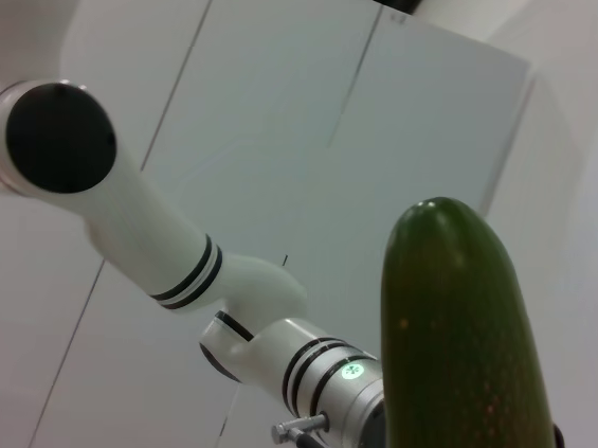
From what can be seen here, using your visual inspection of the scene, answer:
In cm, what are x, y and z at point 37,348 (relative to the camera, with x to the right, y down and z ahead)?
(-42.8, 20.5, 106.6)

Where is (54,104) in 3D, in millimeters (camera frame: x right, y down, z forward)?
(-137, -67, 366)

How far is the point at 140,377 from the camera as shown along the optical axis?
3.524 feet

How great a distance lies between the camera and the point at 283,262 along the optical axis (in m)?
1.119

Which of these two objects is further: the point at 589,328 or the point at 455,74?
the point at 455,74

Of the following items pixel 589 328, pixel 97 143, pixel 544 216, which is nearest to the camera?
pixel 97 143

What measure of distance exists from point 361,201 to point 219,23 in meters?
0.405

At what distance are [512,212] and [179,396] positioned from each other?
2.067 feet

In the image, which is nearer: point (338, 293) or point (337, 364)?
point (337, 364)

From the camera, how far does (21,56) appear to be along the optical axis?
0.383m

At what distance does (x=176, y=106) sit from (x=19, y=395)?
0.545 metres

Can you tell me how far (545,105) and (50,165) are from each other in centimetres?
90.7

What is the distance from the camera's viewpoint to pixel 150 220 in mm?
420

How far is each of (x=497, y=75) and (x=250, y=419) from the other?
76.3 centimetres

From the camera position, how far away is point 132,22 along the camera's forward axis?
1.143m

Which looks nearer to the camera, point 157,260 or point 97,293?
point 157,260

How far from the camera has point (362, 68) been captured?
117.2 cm

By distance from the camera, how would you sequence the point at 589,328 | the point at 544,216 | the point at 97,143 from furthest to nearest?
the point at 544,216
the point at 589,328
the point at 97,143

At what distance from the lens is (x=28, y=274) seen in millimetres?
1078

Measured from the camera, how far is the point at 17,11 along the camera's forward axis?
0.379 metres

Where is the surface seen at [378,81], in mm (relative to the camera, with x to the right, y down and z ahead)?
(145, -261, 1172)

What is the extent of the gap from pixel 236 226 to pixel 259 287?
621 mm

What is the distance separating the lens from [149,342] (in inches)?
42.57
